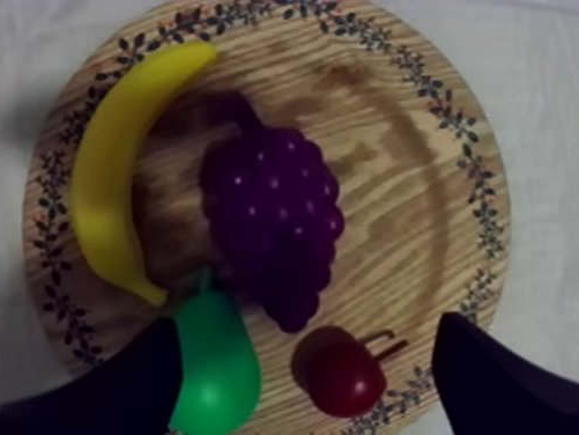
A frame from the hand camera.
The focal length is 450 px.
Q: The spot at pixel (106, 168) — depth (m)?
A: roughly 0.226m
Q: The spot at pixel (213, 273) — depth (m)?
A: roughly 0.274m
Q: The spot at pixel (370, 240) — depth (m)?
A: roughly 0.285m
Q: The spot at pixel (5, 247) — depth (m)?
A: roughly 0.258m
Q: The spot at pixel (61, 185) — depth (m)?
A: roughly 0.252m
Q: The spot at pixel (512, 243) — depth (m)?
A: roughly 0.299m
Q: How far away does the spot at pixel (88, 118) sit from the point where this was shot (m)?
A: roughly 0.251m
